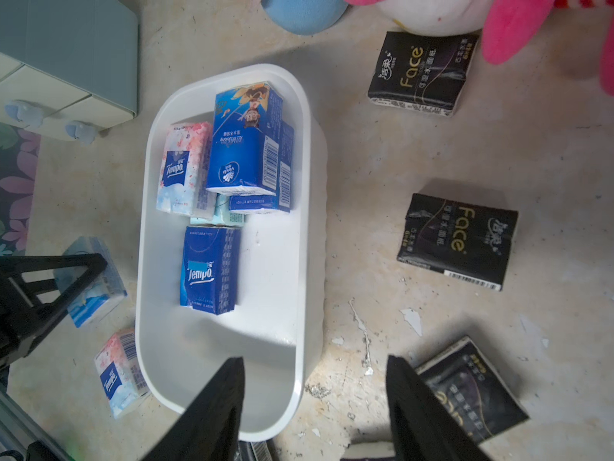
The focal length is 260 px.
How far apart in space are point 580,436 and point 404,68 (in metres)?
0.239

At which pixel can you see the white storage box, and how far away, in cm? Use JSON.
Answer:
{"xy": [274, 279], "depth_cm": 24.2}

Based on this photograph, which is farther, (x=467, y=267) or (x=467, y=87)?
(x=467, y=87)

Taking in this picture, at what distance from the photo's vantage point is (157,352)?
0.753 ft

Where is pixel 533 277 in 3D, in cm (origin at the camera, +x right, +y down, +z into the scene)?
(14.4, 2.8, 16.6)

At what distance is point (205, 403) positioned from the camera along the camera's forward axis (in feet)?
0.229

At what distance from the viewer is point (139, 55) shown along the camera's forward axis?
34.7 cm

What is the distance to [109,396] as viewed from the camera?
0.290 metres

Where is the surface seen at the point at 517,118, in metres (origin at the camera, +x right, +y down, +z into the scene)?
(0.140, -0.070, 0.173)

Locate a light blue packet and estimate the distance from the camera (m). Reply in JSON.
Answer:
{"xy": [94, 288], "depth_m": 0.251}

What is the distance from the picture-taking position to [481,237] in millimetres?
158

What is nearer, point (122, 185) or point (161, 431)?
point (161, 431)

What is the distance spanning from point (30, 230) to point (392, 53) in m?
0.627

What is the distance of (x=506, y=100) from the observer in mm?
176

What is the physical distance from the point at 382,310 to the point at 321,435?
4.47 inches

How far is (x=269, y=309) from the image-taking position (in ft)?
0.795

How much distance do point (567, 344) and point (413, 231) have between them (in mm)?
108

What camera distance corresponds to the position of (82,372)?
1.208 ft

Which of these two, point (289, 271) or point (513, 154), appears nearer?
point (513, 154)
